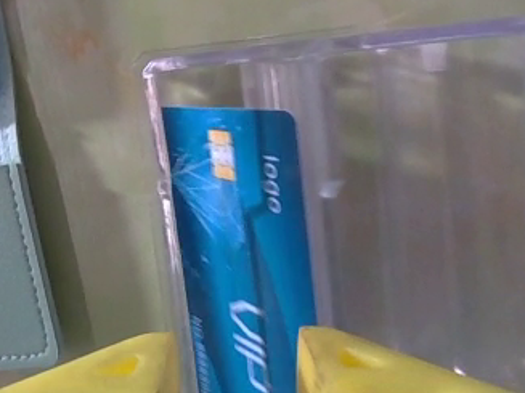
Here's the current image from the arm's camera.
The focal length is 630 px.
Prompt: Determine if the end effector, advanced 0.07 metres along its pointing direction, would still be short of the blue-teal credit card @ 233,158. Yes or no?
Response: No.

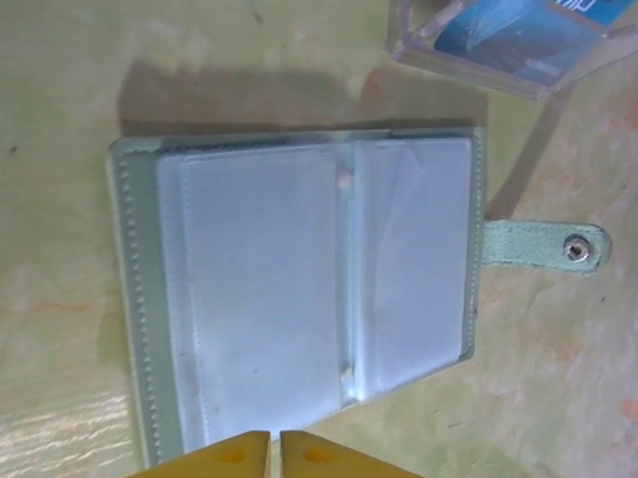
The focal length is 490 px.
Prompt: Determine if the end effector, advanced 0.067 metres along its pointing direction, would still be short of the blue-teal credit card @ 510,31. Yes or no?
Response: Yes.

